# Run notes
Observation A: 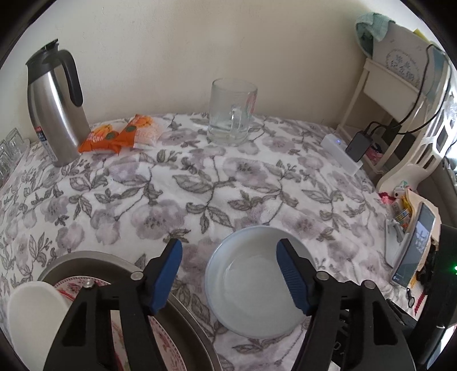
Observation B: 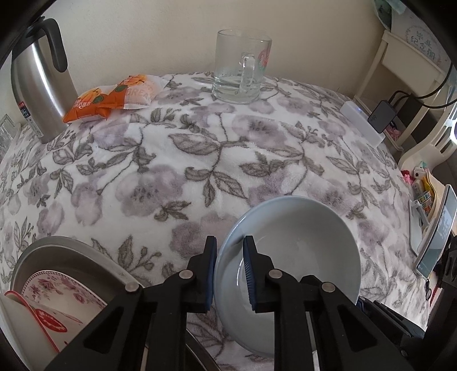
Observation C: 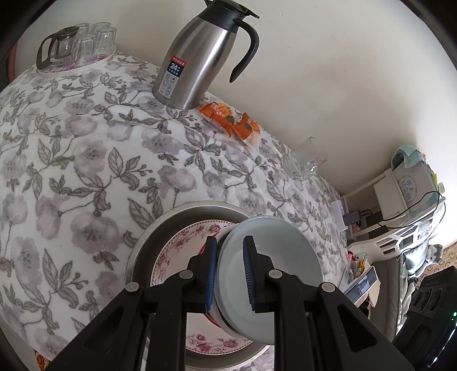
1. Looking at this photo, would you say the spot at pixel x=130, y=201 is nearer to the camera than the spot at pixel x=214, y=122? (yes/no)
yes
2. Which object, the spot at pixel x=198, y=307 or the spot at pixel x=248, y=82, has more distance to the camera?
the spot at pixel x=248, y=82
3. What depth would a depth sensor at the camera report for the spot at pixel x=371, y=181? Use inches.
22.8 in or so.
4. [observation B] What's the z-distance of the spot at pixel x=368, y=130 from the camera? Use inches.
10.0 in from the camera.
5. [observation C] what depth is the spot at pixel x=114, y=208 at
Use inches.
Its depth is about 8.3 in.
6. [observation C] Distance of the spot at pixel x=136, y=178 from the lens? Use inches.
Depth: 9.8 in.
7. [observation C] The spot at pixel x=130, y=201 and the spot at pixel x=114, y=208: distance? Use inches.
Around 1.1 in.
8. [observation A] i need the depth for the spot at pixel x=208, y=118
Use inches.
15.0 in, roughly.
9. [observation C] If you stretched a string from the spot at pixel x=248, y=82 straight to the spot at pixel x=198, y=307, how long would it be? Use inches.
Just about 21.3 in.
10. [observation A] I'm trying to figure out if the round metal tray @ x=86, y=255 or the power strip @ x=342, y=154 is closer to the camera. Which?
The round metal tray, I think.
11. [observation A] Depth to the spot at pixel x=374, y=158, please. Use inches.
It's about 16.6 in away.
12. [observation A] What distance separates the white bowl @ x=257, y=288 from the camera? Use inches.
Maybe 6.7 in.
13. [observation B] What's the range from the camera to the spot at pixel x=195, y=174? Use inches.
Looks like 7.2 in.
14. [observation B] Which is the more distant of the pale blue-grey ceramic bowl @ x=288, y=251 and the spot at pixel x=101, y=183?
The spot at pixel x=101, y=183 is the farther one.
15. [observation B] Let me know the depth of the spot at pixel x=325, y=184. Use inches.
The spot at pixel x=325, y=184 sits about 7.2 in away.
